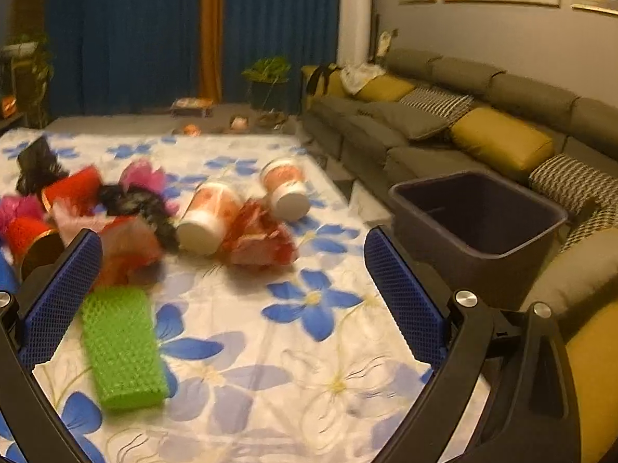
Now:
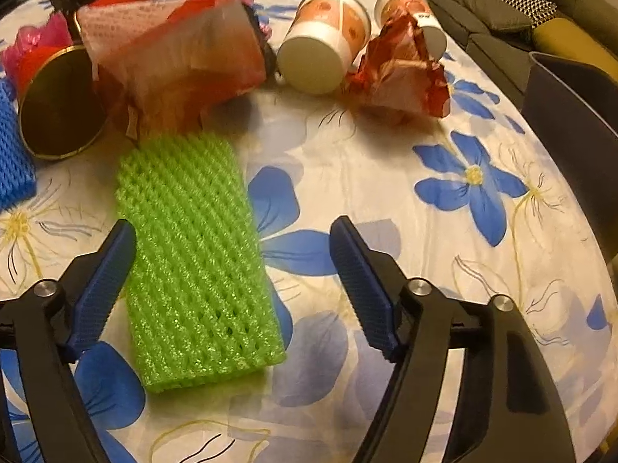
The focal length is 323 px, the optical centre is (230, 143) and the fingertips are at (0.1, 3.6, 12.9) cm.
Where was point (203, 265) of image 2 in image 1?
[128, 349]
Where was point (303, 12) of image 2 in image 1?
[195, 200]
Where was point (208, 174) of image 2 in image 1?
[130, 308]
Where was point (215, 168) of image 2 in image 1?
[134, 305]
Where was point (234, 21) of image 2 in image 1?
[141, 227]
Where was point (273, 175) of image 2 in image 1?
[169, 308]
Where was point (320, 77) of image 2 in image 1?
[203, 245]
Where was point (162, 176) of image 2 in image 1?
[106, 308]
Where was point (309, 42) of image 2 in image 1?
[194, 227]
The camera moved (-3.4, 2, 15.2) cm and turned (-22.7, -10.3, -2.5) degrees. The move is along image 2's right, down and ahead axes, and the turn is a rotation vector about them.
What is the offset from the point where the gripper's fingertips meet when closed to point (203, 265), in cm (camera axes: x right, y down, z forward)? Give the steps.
Match in image 1: (128, 349)
Lens distortion: too large to triangulate
Depth ~ 12.5 cm
Right of the camera ~ -1.1 cm
Down from the camera ~ 5.0 cm
From the fingertips = (right, down, depth) - fingertips = (-1.1, 5.0, 12.5) - (0.1, 3.6, 12.9) = (-1.2, 1.4, -0.4) cm
Would closing now pinch that exact spot? maybe
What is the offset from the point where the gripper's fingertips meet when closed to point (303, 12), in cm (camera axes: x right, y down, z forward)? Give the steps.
Match in image 1: (195, 200)
Lens distortion: too large to triangulate
Depth ~ 25.4 cm
Right of the camera ~ 6.2 cm
Down from the camera ~ -11.2 cm
From the fingertips = (right, down, depth) - fingertips = (6.2, -11.2, 25.4) - (0.1, 3.6, 12.9) = (6.1, -14.8, 12.5) cm
Would closing now pinch that exact spot? no
